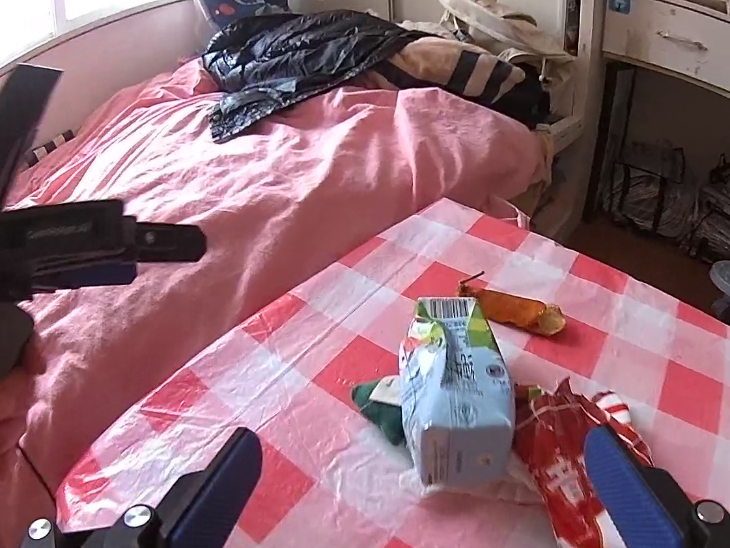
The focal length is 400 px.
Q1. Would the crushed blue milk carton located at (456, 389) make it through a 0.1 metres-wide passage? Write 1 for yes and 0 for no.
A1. 1

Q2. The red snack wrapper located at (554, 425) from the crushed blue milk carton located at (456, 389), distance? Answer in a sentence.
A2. I get 0.062 metres.

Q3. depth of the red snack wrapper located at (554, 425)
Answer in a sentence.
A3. I'd say 0.204 metres.

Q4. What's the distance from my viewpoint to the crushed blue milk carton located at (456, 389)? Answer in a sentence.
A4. It's about 0.187 metres away.

